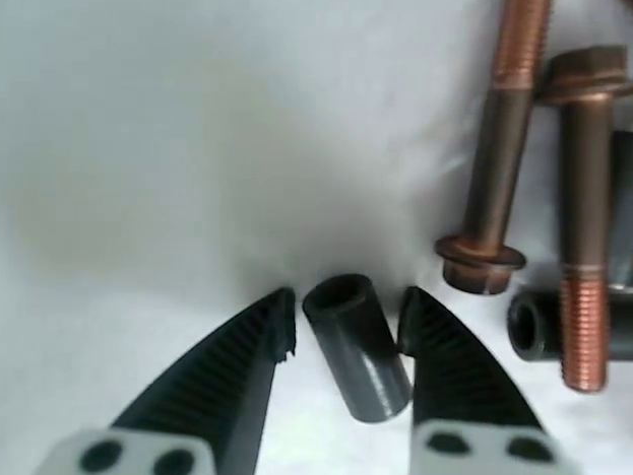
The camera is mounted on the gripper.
distance camera the dark sleeve at (359, 349)
I need it in meters. No need to be exact.
0.12 meters
What is the distance between the camera and the nearby bolts at (493, 145) (meters)? No need to be exact.
0.11 meters
Let me know the depth of pixel (261, 257). I need it in meters. No need to be exact.
0.13 meters
Looking at this photo, is pixel (137, 104) or pixel (436, 284) farther from where the picture was taken?
pixel (436, 284)
